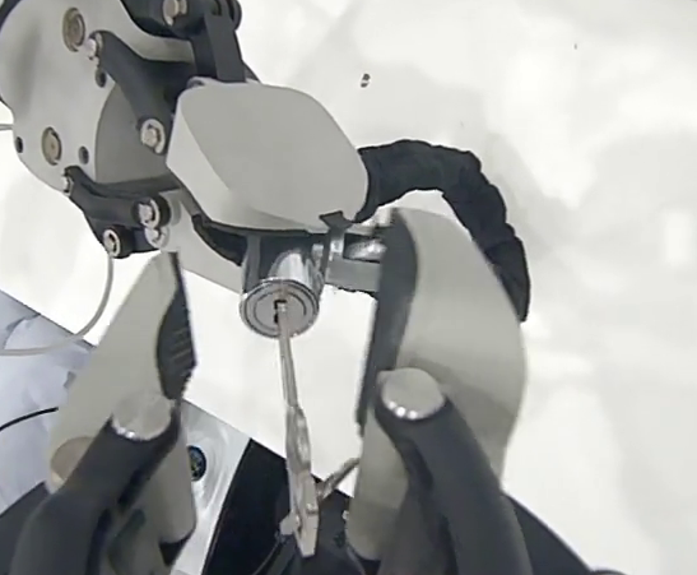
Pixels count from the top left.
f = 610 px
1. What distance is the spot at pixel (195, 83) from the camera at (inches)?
Approximately 6.1 in.
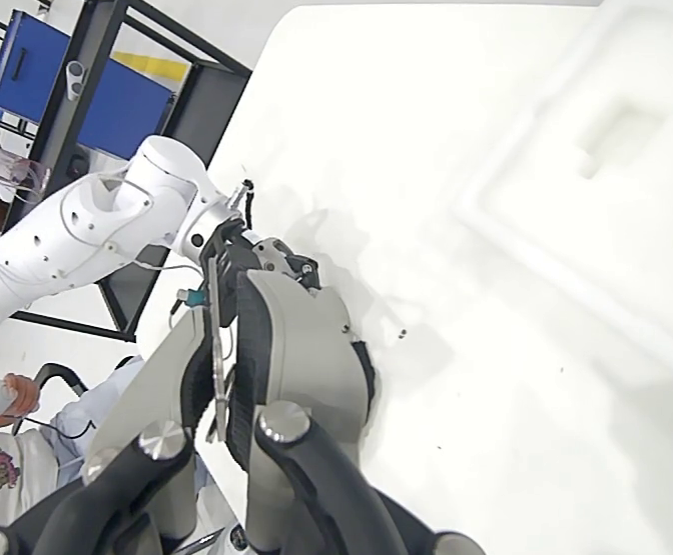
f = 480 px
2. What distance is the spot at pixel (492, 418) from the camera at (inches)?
Approximately 15.5 in.
